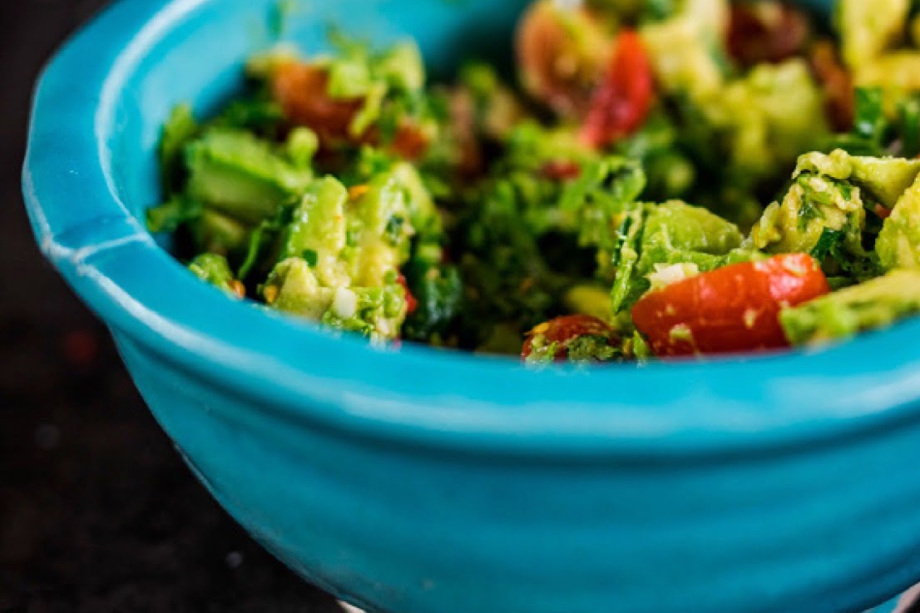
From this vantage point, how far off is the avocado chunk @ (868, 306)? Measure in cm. roughly 33.6 cm
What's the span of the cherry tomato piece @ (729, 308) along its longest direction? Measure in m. roughly 0.032 m
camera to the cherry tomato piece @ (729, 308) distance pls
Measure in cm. roughly 34.9 cm
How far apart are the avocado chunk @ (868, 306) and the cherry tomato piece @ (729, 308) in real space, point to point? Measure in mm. roughly 26 mm
